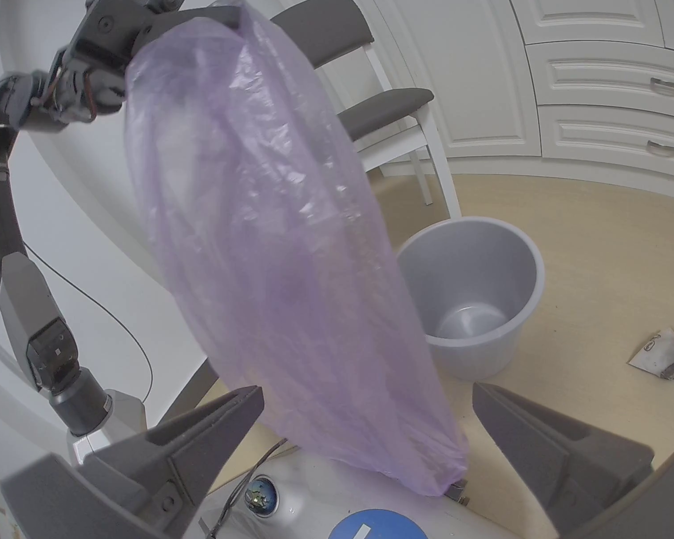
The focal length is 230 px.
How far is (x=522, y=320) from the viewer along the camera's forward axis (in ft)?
0.640

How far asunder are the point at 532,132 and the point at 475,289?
583 millimetres

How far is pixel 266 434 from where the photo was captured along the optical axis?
55.5 cm

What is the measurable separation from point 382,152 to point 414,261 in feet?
0.669

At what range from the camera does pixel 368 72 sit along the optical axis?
0.739 m

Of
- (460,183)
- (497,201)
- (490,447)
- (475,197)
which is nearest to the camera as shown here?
(490,447)

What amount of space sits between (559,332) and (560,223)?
0.338 meters

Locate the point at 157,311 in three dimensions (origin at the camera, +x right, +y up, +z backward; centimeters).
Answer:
(-62.6, -13.9, -68.7)

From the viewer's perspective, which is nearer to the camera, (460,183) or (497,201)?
(497,201)

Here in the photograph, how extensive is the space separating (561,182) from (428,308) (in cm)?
67.6

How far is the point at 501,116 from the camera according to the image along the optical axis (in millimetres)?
546

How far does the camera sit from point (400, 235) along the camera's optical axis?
0.790 m

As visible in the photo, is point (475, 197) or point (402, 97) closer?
point (402, 97)

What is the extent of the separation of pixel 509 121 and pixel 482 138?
12.4cm

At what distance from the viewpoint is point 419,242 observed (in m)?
0.380

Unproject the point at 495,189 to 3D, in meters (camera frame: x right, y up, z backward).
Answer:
(0.559, 0.291, -0.683)

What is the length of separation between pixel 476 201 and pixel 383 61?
625 mm

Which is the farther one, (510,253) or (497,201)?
(497,201)

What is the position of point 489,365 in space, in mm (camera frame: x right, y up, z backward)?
(239, -153, -298)

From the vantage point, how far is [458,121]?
2.199 feet

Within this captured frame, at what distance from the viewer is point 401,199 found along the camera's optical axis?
0.955 m

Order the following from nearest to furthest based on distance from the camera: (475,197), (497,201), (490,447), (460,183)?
1. (490,447)
2. (497,201)
3. (475,197)
4. (460,183)

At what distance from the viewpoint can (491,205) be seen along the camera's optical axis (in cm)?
64.3
